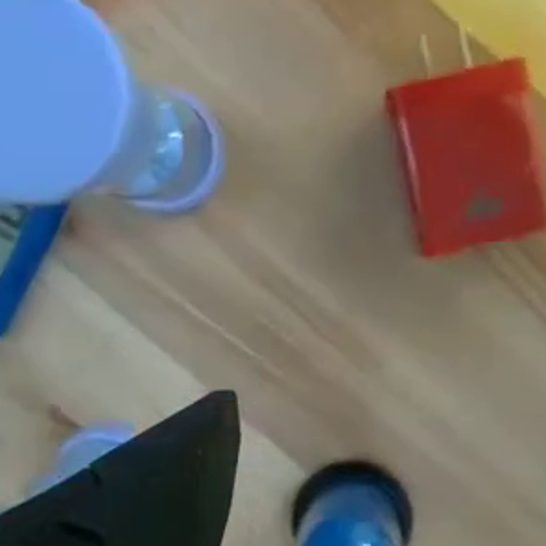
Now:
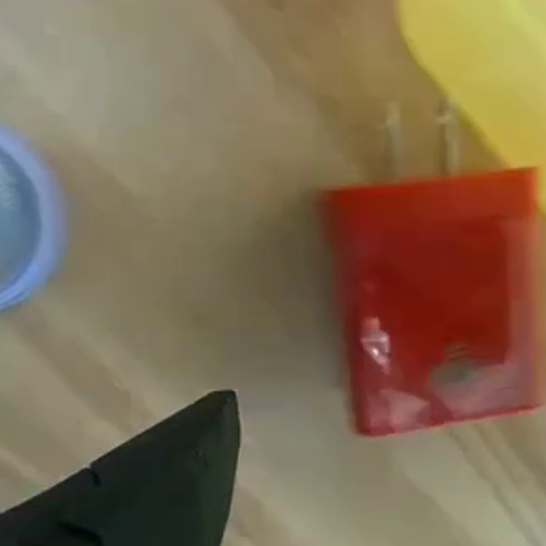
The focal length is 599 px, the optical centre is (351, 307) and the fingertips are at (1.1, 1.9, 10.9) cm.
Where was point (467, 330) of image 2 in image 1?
[488, 176]
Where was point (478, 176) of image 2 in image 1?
[482, 67]
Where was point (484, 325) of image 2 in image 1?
[500, 171]
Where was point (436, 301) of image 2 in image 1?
[463, 157]
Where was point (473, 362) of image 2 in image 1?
[495, 200]
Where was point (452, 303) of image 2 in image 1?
[474, 158]
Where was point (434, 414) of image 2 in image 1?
[473, 239]
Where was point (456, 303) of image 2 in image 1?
[477, 157]
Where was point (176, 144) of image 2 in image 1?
[288, 90]
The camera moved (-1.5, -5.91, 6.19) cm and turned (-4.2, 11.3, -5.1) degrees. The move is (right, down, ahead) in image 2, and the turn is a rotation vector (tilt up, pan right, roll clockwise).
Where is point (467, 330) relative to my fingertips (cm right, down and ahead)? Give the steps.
Match in image 1: (488, 176)
Lens distortion: small
Corrected for the turn = (488, 176) rotated by (4.2, -11.3, 5.1) degrees = (382, 141)
Disparity in y = 141 - 330 = -189 px
Pixels from centre = 141 - 307 = -166 px
Depth = (focal length * move down - pixels from centre * move ahead) / disparity = (599 * (-5.91) - (-166) * 6.19) / (-189) = (-3540.09 - (-1027.54)) / (-189) = -2512.55 / (-189) = 13.3 cm
Right of the camera = (x - centre x) * depth / focal length = (467 - 351) * 13.3 / 599 = 2.6 cm
Down from the camera = (y - centre y) * depth / focal length = (330 - 307) * 13.3 / 599 = 0.5 cm
From the fingertips = (right, down, depth) - fingertips = (2.6, 0.5, 13.3) - (1.1, 1.9, 10.9) = (1.5, -1.4, 2.4) cm
Between the fingers? no
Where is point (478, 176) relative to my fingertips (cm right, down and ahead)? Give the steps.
Match in image 1: (482, 67)
Lens distortion: small
Corrected for the turn = (482, 67) rotated by (4.2, -11.3, 5.1) degrees = (387, 29)
Disparity in y = 29 - 176 = -147 px
Pixels from centre = 29 - 307 = -278 px
Depth = (focal length * move down - pixels from centre * move ahead) / disparity = (599 * (-5.91) - (-278) * 6.19) / (-147) = (-3540.09 - (-1720.82)) / (-147) = -1819.27 / (-147) = 12.4 cm
Right of the camera = (x - centre x) * depth / focal length = (478 - 351) * 12.4 / 599 = 2.6 cm
Down from the camera = (y - centre y) * depth / focal length = (176 - 307) * 12.4 / 599 = -2.7 cm
From the fingertips = (right, down, depth) - fingertips = (2.6, -2.7, 12.4) - (1.1, 1.9, 10.9) = (1.5, -4.6, 1.5) cm
Between the fingers? no
